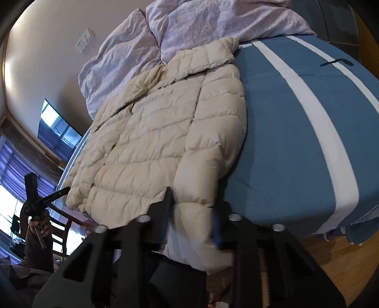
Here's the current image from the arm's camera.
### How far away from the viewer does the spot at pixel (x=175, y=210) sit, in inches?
About 3.6 inches

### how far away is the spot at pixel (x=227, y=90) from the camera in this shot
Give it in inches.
About 6.0 inches

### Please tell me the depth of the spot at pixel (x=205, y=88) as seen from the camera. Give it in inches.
About 7.0 inches

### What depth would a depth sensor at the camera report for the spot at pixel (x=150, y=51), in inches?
About 19.6 inches

